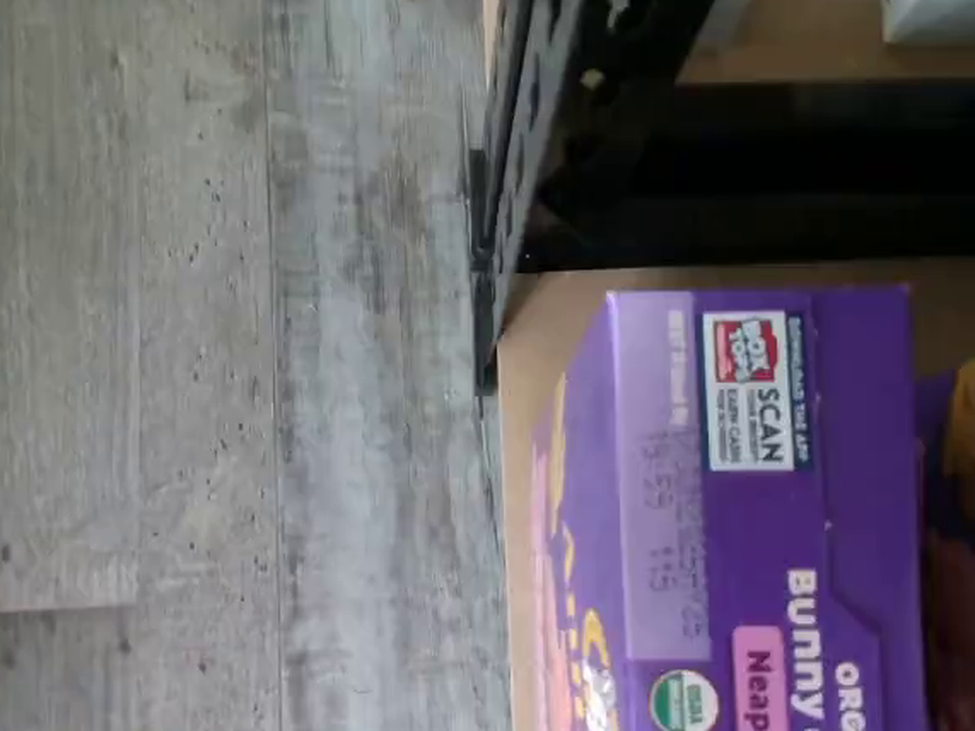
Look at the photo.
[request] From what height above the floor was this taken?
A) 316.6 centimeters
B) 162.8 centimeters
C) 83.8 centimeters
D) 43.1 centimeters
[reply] D
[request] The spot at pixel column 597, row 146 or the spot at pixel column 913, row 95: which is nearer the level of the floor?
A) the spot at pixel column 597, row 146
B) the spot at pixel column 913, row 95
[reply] B
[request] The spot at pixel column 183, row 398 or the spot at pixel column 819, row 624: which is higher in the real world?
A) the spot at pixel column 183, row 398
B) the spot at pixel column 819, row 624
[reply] B
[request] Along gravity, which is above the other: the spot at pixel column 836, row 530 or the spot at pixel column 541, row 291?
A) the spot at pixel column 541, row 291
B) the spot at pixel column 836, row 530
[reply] B
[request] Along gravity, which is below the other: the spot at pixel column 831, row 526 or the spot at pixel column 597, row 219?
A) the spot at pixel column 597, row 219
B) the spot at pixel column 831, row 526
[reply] A
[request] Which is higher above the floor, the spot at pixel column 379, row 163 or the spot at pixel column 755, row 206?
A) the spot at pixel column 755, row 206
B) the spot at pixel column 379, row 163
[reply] A
